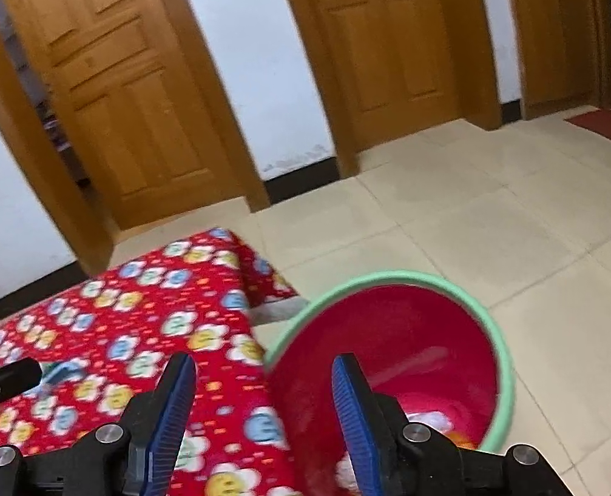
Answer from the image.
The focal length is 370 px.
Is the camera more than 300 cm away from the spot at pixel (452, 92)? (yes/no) no
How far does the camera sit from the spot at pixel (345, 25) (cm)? Around 154 cm.
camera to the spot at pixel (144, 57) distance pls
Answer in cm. Roughly 141 cm from the viewpoint.
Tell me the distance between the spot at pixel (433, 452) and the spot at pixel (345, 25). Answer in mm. Close to 1836 mm.
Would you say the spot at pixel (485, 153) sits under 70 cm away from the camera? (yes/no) no
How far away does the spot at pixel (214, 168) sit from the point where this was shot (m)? It's about 1.75 m away.
